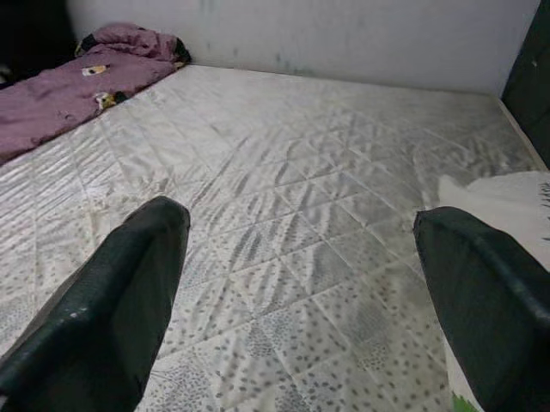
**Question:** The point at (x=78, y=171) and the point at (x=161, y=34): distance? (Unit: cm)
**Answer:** Looks like 85.6 cm.

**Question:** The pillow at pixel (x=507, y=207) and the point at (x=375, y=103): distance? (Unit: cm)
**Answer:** Looks like 74.0 cm.

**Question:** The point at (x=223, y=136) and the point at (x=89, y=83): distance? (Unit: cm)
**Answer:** Looks like 61.0 cm.

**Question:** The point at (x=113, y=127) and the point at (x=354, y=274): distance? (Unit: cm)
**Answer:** Looks like 81.6 cm.

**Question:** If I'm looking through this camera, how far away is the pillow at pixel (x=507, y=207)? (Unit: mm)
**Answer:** Around 534 mm.

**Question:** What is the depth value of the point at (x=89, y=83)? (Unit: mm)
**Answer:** Roughly 1231 mm.

